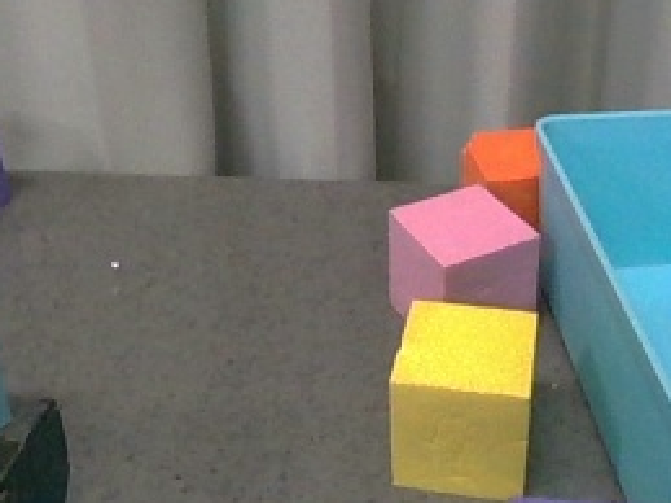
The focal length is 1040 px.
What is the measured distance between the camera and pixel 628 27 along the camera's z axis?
27.15 inches

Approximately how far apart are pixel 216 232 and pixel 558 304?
0.742ft

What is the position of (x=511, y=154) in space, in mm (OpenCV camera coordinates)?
(104, -57, 600)

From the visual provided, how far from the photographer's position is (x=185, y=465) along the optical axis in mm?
484

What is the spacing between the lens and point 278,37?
0.667 metres

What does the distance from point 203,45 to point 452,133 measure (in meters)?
0.182

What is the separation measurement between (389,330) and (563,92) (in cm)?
25.3

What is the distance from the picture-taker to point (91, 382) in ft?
1.755

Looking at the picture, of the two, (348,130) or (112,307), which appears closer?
(112,307)

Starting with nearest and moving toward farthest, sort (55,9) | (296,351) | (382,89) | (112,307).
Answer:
(296,351)
(112,307)
(55,9)
(382,89)

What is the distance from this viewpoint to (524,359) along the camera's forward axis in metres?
0.438

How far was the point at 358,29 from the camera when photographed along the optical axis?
2.164 ft

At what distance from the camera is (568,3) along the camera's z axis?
682 millimetres

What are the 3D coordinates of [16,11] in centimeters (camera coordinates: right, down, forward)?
(-20.9, -15.8, 68.0)

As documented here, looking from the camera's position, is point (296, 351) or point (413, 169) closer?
point (296, 351)

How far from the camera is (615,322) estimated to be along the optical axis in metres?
0.433

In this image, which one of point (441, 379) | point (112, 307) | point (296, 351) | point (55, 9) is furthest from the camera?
point (55, 9)

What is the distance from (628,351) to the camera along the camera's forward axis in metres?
0.415

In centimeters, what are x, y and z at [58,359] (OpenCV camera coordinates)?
(-14.5, 5.6, 55.2)

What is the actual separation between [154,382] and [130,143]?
8.94 inches

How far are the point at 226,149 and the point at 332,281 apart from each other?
18.3 centimetres

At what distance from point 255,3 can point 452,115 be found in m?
0.157

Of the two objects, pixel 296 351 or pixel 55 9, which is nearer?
pixel 296 351
